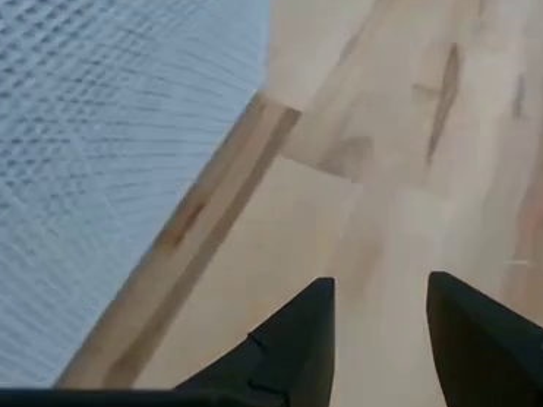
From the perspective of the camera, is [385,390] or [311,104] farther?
[311,104]

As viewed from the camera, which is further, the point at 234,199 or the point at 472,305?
the point at 234,199

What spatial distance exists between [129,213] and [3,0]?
88mm

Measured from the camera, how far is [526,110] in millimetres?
245

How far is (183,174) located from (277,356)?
151mm

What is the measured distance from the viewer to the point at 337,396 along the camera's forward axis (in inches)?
6.82

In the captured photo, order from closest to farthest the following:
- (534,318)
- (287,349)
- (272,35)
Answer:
(287,349) < (534,318) < (272,35)

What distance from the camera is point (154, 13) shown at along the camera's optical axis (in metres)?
0.15

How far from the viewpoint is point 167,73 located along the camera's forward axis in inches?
6.61

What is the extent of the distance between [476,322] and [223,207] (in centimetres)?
15.8

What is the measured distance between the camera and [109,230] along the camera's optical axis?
0.562ft

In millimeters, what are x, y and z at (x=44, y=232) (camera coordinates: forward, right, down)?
(141, -62, 8)

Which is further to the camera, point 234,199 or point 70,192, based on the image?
point 234,199

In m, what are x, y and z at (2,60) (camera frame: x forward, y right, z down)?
(0.108, -0.055, -0.029)

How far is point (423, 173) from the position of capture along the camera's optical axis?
22.6cm

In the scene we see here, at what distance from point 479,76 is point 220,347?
8.02 inches

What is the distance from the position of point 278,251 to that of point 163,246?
0.05m

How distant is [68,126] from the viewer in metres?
0.13

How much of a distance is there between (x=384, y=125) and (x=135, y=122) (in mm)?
133

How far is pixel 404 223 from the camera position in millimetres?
212

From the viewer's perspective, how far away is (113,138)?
154 mm

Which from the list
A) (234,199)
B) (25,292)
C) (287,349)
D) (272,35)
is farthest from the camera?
(272,35)

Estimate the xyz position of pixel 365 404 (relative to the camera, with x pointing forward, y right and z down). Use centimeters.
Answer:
(17.1, 3.5, 7.5)
